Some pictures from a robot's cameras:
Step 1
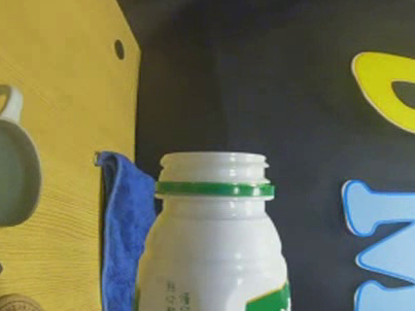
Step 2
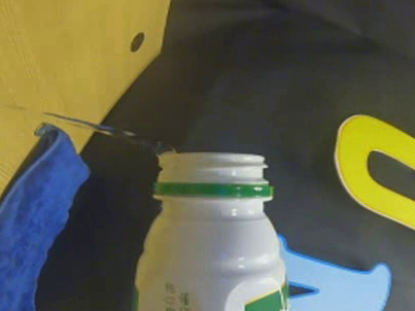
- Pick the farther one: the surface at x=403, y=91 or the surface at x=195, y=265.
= surface at x=403, y=91
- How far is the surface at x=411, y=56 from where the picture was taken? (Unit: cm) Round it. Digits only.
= 67
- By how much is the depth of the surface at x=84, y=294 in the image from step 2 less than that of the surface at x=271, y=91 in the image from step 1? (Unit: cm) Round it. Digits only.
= 21
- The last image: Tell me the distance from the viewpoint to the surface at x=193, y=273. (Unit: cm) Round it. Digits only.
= 9
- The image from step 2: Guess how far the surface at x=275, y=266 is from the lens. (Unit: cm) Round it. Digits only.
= 10
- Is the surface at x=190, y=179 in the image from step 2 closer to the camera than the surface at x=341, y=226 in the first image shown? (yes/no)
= yes
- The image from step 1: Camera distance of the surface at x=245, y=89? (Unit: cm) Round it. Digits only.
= 65
